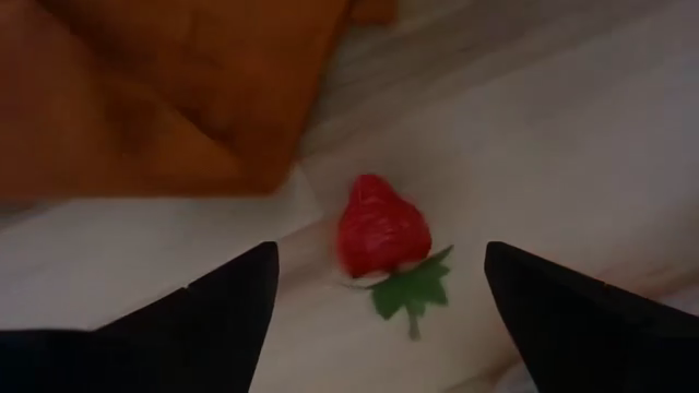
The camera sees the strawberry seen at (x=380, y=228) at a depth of 10.9 cm.
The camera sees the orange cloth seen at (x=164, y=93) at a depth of 10.6 cm.
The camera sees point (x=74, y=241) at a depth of 12.1 cm.
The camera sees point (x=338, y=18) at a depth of 10.7 cm.
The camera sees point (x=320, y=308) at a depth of 13.7 cm.
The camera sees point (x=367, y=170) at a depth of 12.6 cm.
